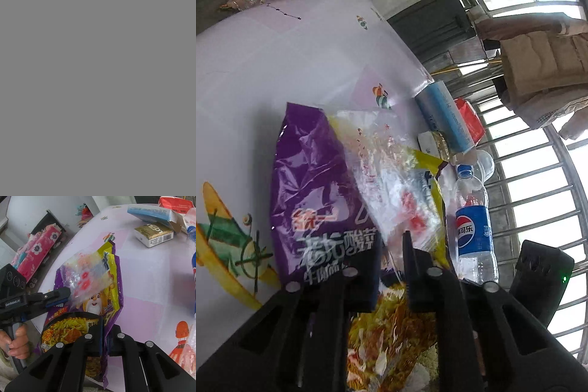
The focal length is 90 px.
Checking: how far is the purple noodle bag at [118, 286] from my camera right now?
~11.3 centimetres

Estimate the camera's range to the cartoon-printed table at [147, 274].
~13.3 centimetres

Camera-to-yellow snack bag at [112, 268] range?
~12.6 centimetres

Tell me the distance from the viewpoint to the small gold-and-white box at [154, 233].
~12.7 centimetres

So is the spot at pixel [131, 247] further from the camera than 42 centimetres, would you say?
no

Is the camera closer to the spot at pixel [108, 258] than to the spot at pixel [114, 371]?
no

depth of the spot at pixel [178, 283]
~10.0 centimetres

